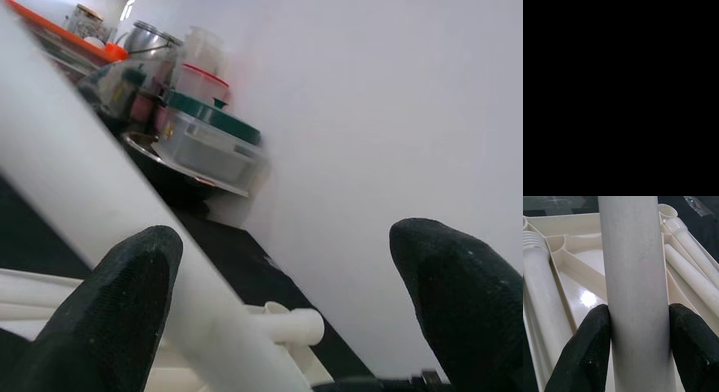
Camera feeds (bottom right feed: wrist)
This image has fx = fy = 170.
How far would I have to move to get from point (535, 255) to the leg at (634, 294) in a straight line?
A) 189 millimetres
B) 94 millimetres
A)

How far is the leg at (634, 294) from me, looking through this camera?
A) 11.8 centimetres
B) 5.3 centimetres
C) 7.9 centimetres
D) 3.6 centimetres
C)

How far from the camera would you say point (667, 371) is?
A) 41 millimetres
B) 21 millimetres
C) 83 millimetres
C)

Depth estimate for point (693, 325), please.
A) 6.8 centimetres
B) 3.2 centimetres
A)

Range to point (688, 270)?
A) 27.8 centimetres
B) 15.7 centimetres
A)

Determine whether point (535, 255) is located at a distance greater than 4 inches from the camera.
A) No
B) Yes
B)

